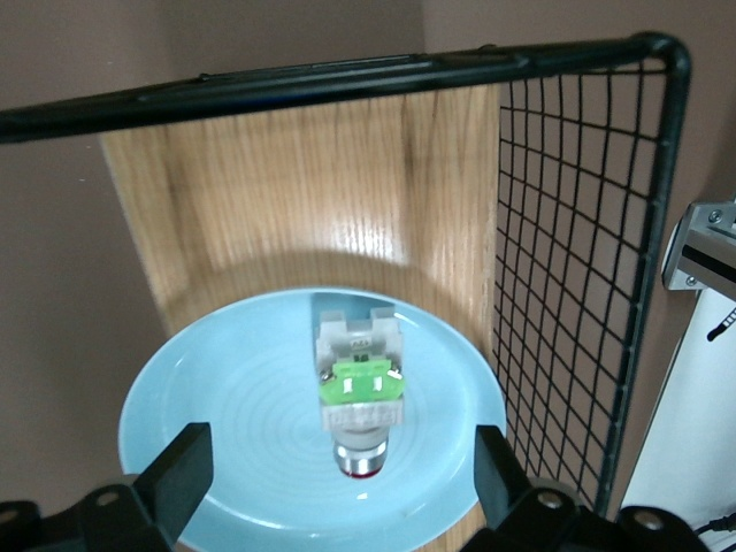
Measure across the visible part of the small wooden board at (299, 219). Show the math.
Physical span: about 15.5 cm
Edge pixels: (127, 219), (496, 219)
Apparent span = 496 - 127 = 369 px
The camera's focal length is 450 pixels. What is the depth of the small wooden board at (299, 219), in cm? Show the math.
Distance from the camera = focal length * physical span / apparent span = 450 * 15.5 / 369 = 18.9 cm
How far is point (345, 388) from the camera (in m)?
0.188
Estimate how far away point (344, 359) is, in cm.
18.8
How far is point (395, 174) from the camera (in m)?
0.183
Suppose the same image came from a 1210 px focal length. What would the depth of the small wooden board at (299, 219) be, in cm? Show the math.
Distance from the camera = focal length * physical span / apparent span = 1210 * 15.5 / 369 = 50.8 cm
